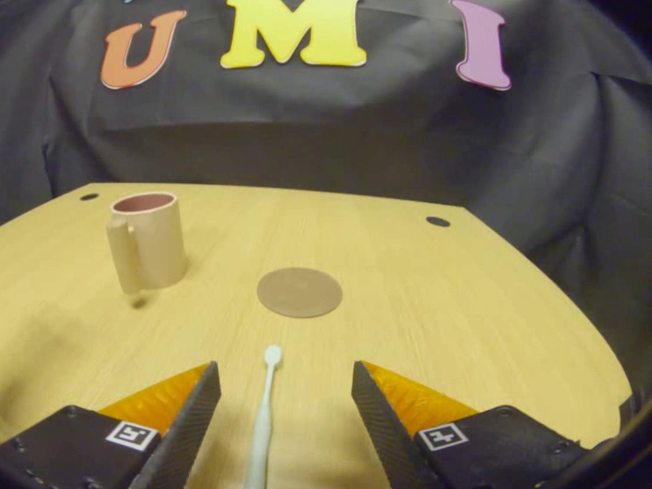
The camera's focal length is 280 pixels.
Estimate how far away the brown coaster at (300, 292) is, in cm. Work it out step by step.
True span: about 9.0 cm
Opposite edges: (257, 292), (342, 292)
Span in pixels = 342 - 257 = 85 px
Depth = focal length * true span / span in pixels = 280 * 9.0 / 85 = 29.6 cm
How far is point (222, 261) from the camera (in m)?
0.349
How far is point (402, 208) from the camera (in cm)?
59.5
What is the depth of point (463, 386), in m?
0.176
